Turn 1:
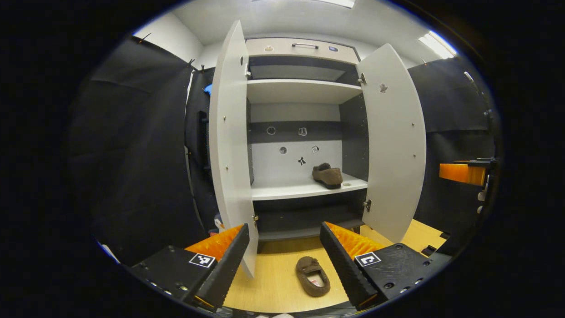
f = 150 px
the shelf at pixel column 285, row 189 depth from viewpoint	52.5 cm.
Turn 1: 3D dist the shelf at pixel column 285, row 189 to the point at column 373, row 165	34.2 cm.
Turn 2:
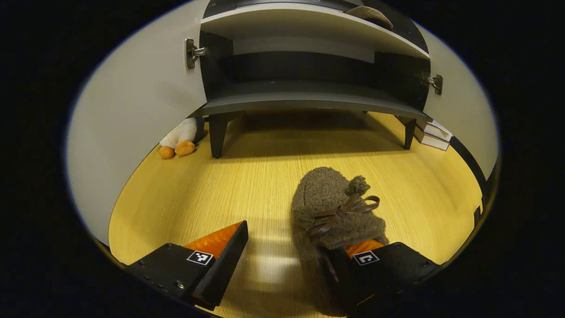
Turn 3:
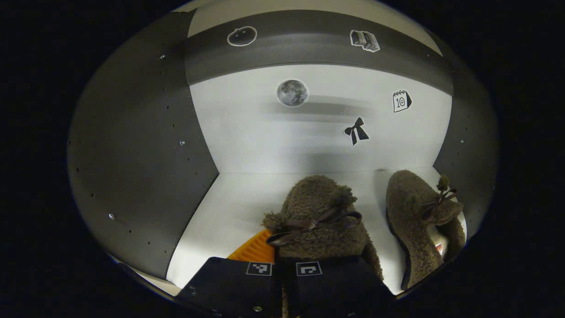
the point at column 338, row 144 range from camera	21.1 cm.
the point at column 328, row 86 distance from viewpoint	15.7 cm.
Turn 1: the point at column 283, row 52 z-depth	42.1 cm.
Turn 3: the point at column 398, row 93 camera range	14.0 cm.
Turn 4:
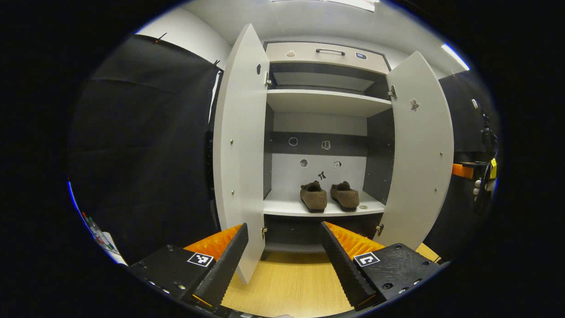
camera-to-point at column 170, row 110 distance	64.4 cm.
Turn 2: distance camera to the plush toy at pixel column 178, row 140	25.7 cm.
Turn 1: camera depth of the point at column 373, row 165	45.1 cm.
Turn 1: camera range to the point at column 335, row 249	9.5 cm.
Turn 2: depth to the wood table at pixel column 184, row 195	19.4 cm.
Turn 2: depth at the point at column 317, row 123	36.7 cm.
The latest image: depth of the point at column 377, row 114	52.0 cm.
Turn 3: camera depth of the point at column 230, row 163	24.9 cm.
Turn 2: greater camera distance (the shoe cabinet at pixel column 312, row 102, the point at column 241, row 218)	The shoe cabinet at pixel column 312, row 102.
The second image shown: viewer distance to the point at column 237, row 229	12.0 cm.
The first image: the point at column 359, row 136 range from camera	53.8 cm.
